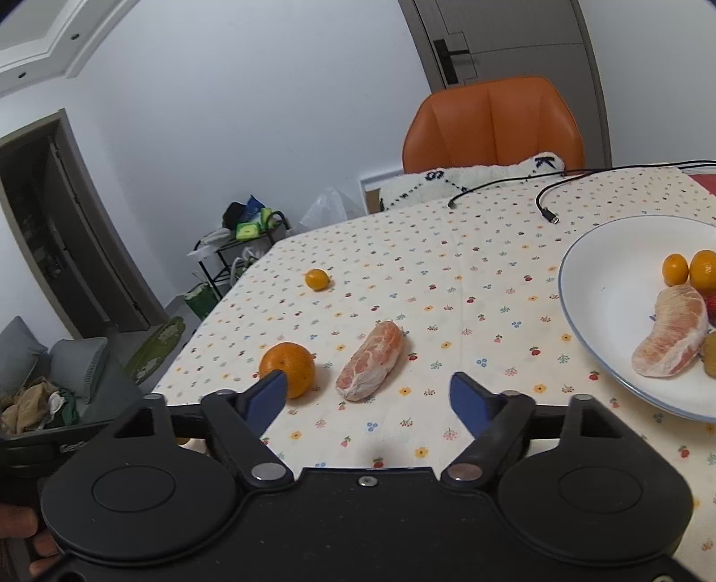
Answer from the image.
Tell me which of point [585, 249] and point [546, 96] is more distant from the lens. Point [546, 96]
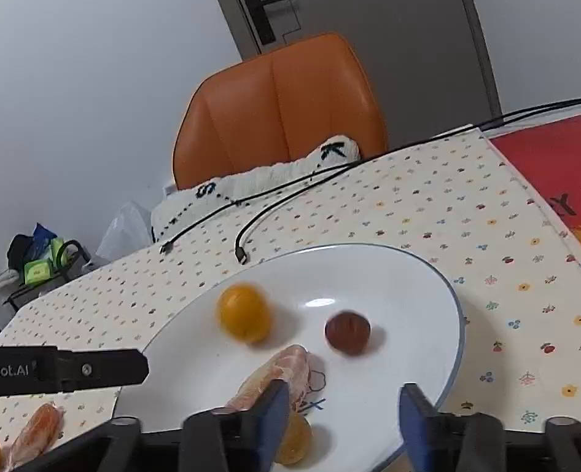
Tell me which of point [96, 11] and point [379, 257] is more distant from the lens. Point [96, 11]
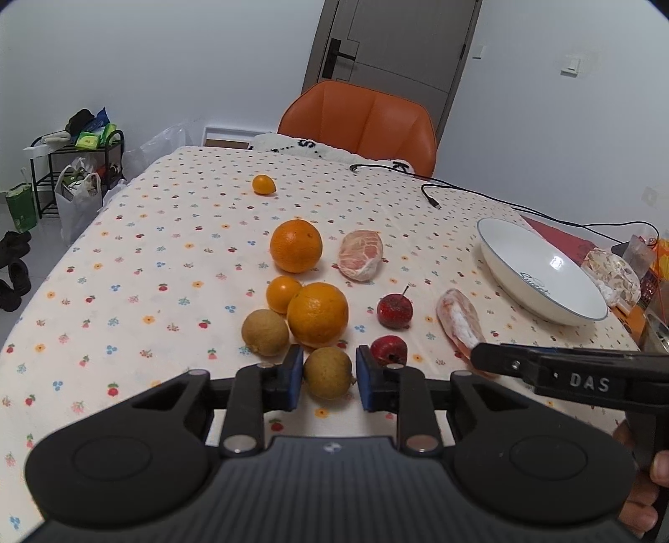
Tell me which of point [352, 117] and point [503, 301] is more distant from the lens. Point [352, 117]
